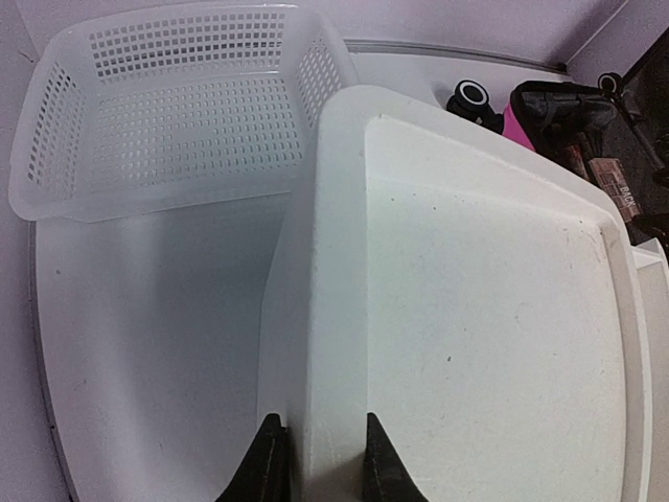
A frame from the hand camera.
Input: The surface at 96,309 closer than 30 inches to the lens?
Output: Yep
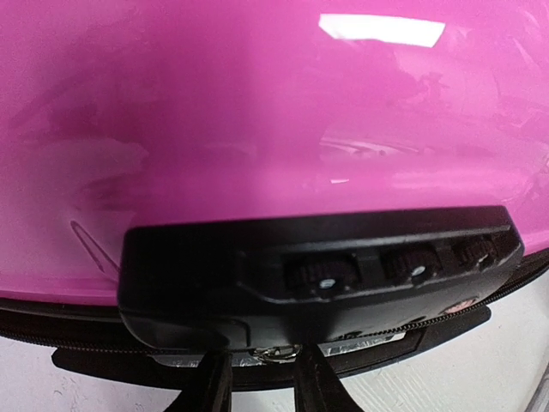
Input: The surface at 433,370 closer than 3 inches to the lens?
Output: Nope
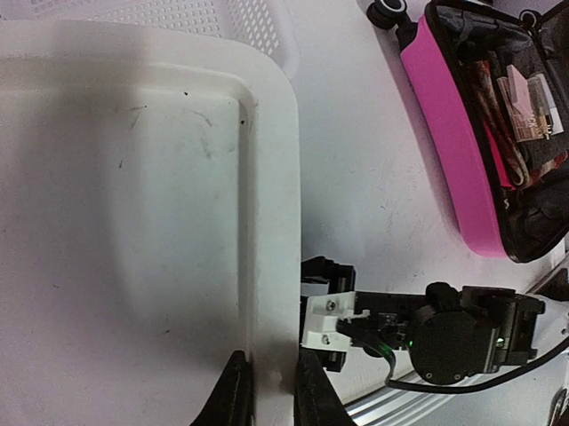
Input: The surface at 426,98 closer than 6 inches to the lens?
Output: Nope
